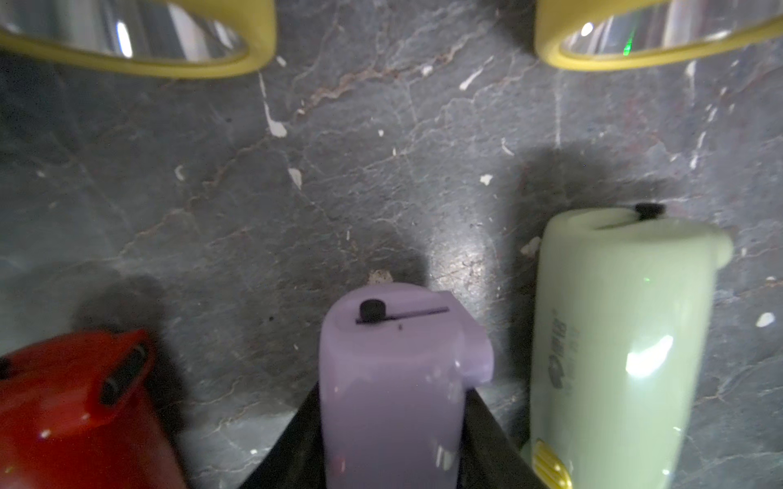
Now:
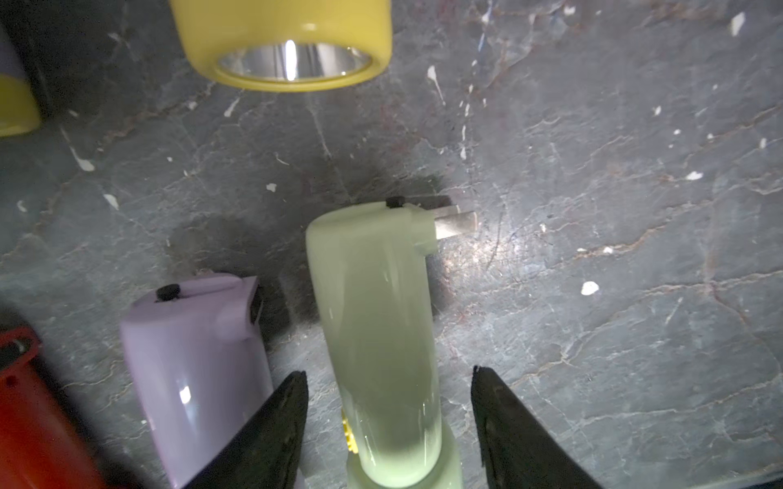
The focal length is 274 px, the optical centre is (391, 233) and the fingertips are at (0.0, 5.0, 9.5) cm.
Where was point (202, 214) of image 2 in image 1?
[399, 204]
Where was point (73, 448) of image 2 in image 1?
[177, 484]
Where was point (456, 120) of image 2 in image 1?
[698, 124]
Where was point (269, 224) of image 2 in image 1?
[470, 223]
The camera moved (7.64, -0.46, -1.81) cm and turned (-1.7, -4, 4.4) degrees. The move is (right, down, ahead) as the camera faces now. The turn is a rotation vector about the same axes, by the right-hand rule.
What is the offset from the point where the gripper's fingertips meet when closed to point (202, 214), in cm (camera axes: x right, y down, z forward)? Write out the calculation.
Same point in image 1: (399, 204)
Lens distortion: small
Without the rotation = (399, 204) rotated by (1.7, 4, -4.4) degrees = (416, 194)
Parallax in x = 416 - 202 = 214 px
Pixels from centre = 416 - 391 = 25 px
Depth = (focal length * move right - pixels from centre * move ahead) / parallax = (274 * 7.64 - 25 * (-1.81)) / 214 = (2093.36 - (-45.25)) / 214 = 2138.61 / 214 = 10.0 cm
Right of the camera = (x - centre x) * depth / focal length = (202 - 391) * 10.0 / 274 = -6.9 cm
Down from the camera = (y - centre y) * depth / focal length = (214 - 233) * 10.0 / 274 = -0.7 cm
From the fingertips = (right, down, depth) - fingertips = (-6.9, -0.7, 10.0) - (0.0, 5.0, 9.5) = (-6.9, -5.7, 0.5) cm
Would the fingertips close on that exact spot? no
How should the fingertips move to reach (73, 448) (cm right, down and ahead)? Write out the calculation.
Same point in image 1: (177, 484)
Lens distortion: small
Without the rotation = (177, 484) rotated by (1.7, 4, -4.4) degrees = (229, 472)
Parallax in x = 229 - 73 = 156 px
Pixels from centre = 229 - 391 = -162 px
Depth = (focal length * move right - pixels from centre * move ahead) / parallax = (274 * 7.64 - (-162) * (-1.81)) / 156 = (2093.36 - 293.22) / 156 = 1800.14 / 156 = 11.5 cm
Right of the camera: about -13.3 cm
Down from the camera: about 8.5 cm
From the fingertips = (right, down, depth) - fingertips = (-13.3, 8.5, 11.5) - (0.0, 5.0, 9.5) = (-13.3, 3.5, 2.0) cm
Would the fingertips close on that exact spot? no
